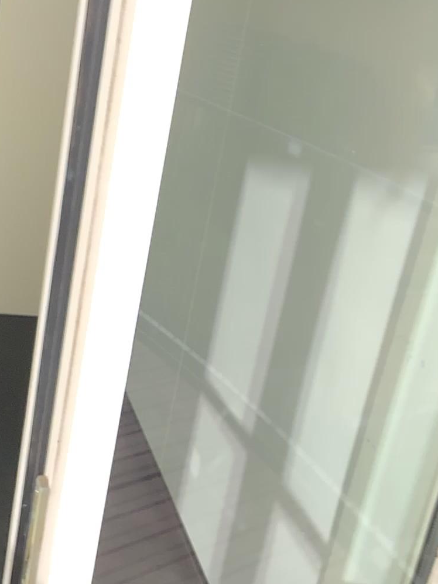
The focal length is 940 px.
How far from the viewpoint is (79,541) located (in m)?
0.83

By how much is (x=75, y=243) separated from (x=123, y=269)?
0.14ft

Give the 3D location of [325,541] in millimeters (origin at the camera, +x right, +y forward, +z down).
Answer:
(202, 1780, 474)

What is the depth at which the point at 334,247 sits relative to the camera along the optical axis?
1.92m

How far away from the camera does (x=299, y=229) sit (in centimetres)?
207

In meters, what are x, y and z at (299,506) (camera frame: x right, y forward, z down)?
(0.17, 1.95, 0.45)

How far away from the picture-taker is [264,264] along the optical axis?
7.44 feet

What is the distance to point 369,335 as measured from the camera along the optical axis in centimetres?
177

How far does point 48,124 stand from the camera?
3.67 meters

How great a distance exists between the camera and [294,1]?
2184 millimetres

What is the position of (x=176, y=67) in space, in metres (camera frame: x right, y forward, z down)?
(-0.03, 0.73, -0.17)

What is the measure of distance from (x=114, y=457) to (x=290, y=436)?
756 mm

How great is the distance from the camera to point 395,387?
1.57 metres

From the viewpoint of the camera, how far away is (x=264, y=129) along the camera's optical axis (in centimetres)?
235
